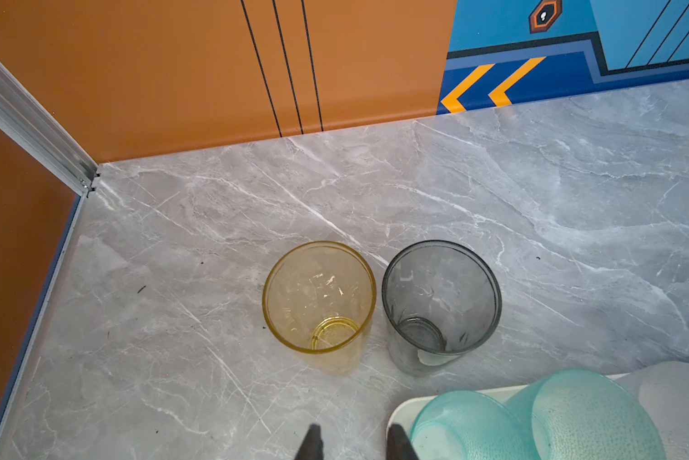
If the frosted teal tumbler at (591, 429) slides left in the image, does the sideways gap between it and the tall translucent yellow tumbler at (300, 278) get smaller?
yes

Reading this photo left to right like a line of text, which comes first, the frosted teal tumbler at (591, 429) or the tall translucent yellow tumbler at (300, 278)?
the tall translucent yellow tumbler

If you pan a magnifier upward starting at the photo's bottom edge, which of the tall translucent yellow tumbler at (300, 278) or the frosted teal tumbler at (591, 429) does it pass over first?
the frosted teal tumbler

